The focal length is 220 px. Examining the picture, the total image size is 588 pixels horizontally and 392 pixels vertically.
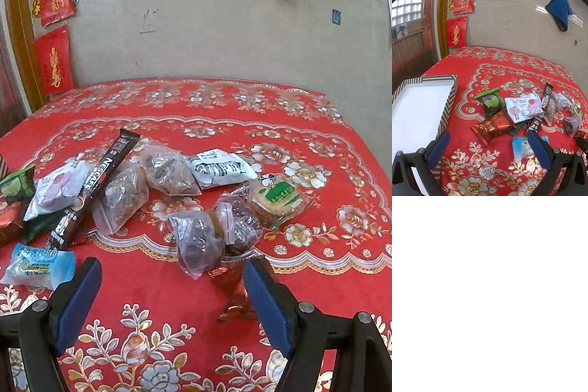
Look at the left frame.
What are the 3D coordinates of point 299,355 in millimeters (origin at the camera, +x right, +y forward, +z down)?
(34, 50, 47)

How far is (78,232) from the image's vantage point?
198mm

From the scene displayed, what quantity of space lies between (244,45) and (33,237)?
2.188ft

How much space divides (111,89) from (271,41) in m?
0.485

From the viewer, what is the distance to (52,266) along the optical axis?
0.472ft

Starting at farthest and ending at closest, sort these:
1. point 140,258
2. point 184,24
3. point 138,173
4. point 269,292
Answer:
point 184,24 → point 138,173 → point 140,258 → point 269,292

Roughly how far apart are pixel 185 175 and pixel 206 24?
0.548 m

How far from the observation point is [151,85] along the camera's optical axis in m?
0.557

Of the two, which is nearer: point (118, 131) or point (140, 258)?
point (140, 258)

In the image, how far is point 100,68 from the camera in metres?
0.617

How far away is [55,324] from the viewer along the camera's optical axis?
0.186 ft

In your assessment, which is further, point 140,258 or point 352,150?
point 352,150

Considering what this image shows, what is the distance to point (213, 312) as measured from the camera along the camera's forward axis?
0.149 meters

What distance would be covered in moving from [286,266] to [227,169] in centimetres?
11.4

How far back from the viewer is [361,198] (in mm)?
234

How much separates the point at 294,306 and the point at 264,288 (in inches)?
0.67

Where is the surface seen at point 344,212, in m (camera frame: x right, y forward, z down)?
(0.173, 0.219, 0.016)

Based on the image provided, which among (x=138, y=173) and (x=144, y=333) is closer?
(x=144, y=333)

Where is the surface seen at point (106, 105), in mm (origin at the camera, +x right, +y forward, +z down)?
(-199, 453, -209)

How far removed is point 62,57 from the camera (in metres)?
0.572

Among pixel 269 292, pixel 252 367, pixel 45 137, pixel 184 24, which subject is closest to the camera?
pixel 269 292

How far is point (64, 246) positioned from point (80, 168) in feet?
0.266

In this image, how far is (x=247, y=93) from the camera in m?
0.495
